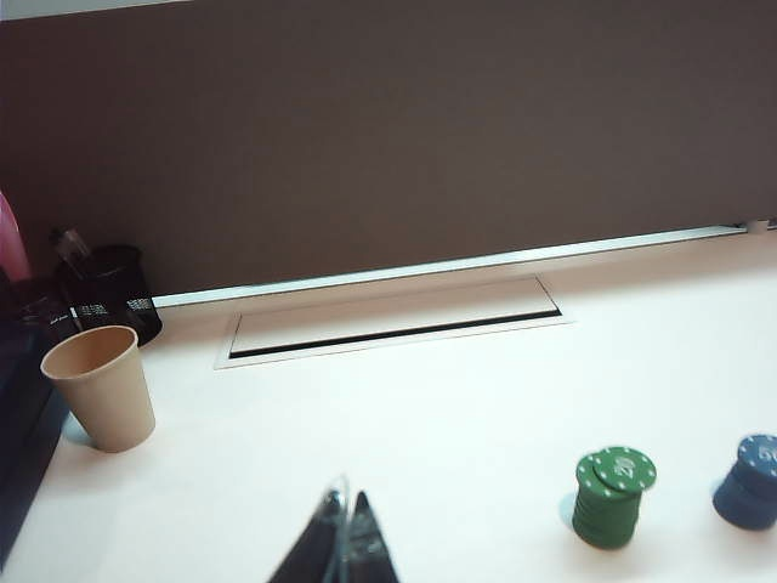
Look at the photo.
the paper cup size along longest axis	11.1 centimetres
